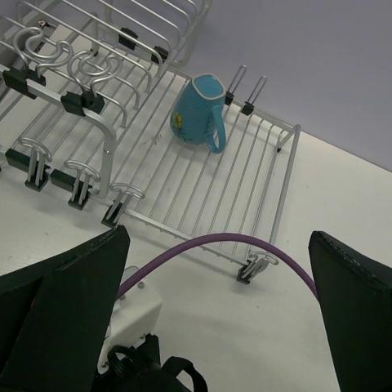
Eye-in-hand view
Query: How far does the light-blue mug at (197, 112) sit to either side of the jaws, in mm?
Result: left 49 mm
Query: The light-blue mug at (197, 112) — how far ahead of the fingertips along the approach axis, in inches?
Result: 13.2 in
